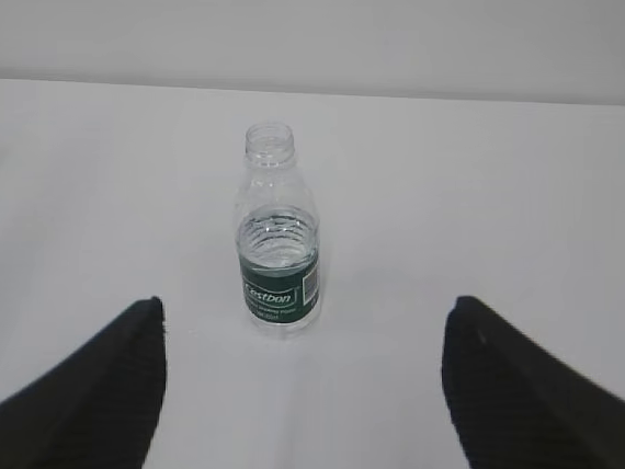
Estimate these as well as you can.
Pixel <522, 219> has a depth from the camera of 51 cm.
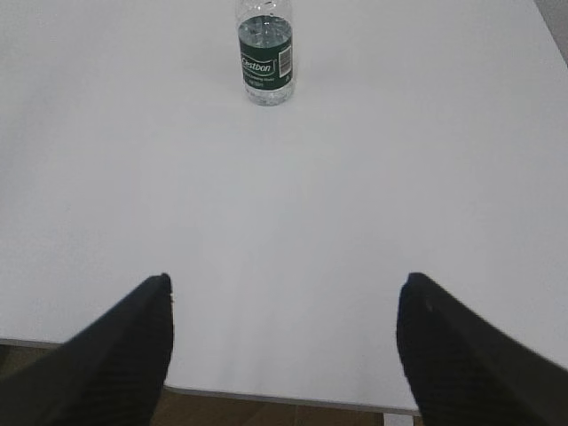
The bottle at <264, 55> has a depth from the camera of 46 cm.
